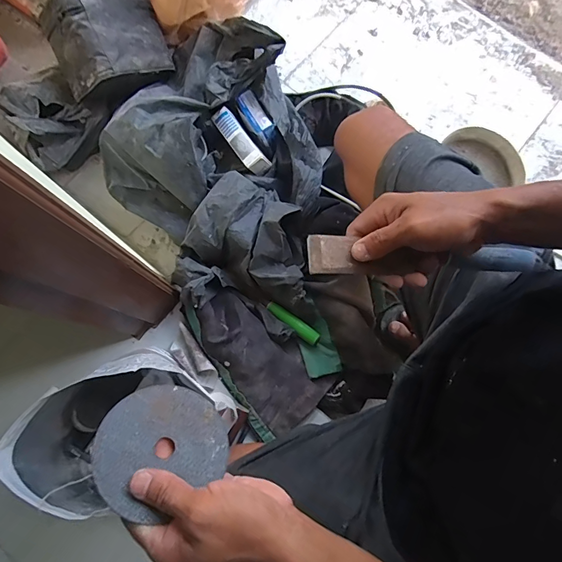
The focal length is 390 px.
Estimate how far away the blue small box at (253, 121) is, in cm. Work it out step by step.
Opposite edges: (239, 95), (271, 143)
Actual span ≈ 10.9 cm
Apparent span = √((271 - 239)² + (143 - 95)²) = 58 px
Distance = focal length · actual span / apparent span = 390 · 10.9 / 58 = 73.3 cm
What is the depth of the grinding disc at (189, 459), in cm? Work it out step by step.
Opposite edges: (159, 384), (159, 524)
Actual span ≈ 11.3 cm
Apparent span = 524 - 384 = 140 px
Distance = focal length · actual span / apparent span = 390 · 11.3 / 140 = 31.5 cm
